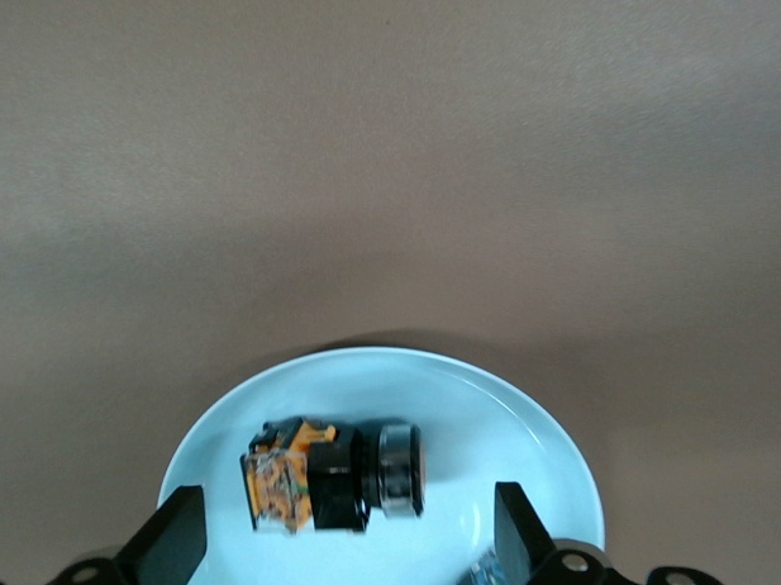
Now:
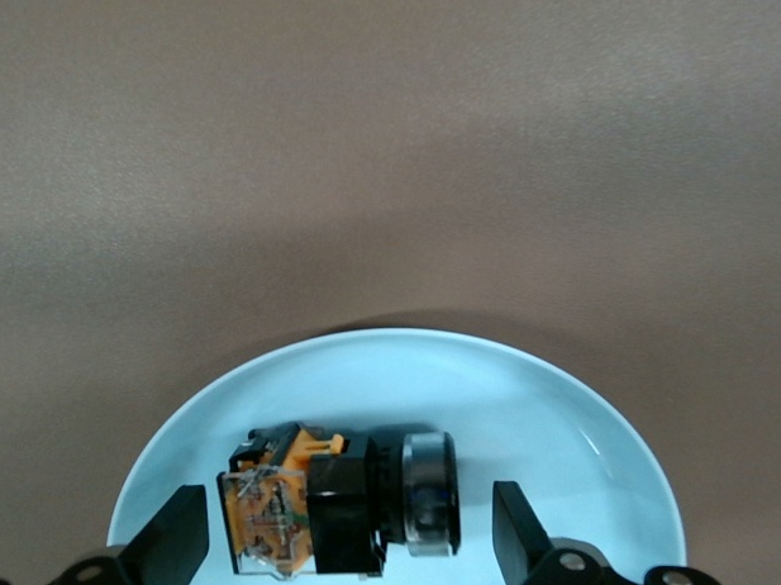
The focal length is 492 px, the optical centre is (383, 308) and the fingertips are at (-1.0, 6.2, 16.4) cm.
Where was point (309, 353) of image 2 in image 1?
[310, 365]
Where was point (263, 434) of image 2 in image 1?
[274, 426]
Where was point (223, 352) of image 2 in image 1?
[243, 362]
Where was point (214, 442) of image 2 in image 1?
[238, 431]
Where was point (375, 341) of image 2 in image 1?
[362, 355]
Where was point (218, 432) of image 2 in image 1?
[240, 423]
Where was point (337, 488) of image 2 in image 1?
[329, 467]
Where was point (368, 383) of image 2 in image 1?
[356, 386]
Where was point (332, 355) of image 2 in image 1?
[329, 365]
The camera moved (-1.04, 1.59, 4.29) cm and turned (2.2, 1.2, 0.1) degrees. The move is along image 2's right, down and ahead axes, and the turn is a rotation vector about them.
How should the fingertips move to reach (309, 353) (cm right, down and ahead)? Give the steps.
Match in image 1: (310, 365)
Lens distortion: small
Without the rotation = (310, 365) rotated by (-2.2, -1.2, -0.1) degrees = (299, 385)
Parallax in y = 385 − 353 = 32 px
Pixels from centre = 385 − 308 = 77 px
Depth = (focal length × move down − pixels from centre × move ahead) / parallax = (492 × 1.59 − 77 × 4.29) / 32 = (782.28 − 330.33) / 32 = 451.95 / 32 = 14.1 cm
Right of the camera = (x − centre x) × depth / focal length = (309 − 383) × 14.1 / 492 = -2.1 cm
Down from the camera = (y − centre y) × depth / focal length = (353 − 308) × 14.1 / 492 = 1.3 cm
From the fingertips = (right, down, depth) − fingertips = (-2.1, 1.3, 14.1) − (-1.0, 6.2, 16.4) = (-1.1, -4.9, -2.3) cm
Between the fingers? no
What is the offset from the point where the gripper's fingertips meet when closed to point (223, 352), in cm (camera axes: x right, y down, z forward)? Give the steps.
Match in image 1: (243, 362)
Lens distortion: small
Without the rotation = (243, 362) rotated by (-2.2, -1.2, -0.1) degrees = (231, 382)
Parallax in y = 382 − 352 = 30 px
Pixels from centre = 382 − 308 = 74 px
Depth = (focal length × move down − pixels from centre × move ahead) / parallax = (492 × 1.59 − 74 × 4.29) / 30 = (782.28 − 317.46) / 30 = 464.82 / 30 = 15.5 cm
Right of the camera = (x − centre x) × depth / focal length = (223 − 383) × 15.5 / 492 = -5.0 cm
Down from the camera = (y − centre y) × depth / focal length = (352 − 308) × 15.5 / 492 = 1.4 cm
From the fingertips = (right, down, depth) − fingertips = (-5.0, 1.4, 15.5) − (-1.0, 6.2, 16.4) = (-4.0, -4.8, -0.9) cm
Between the fingers? no
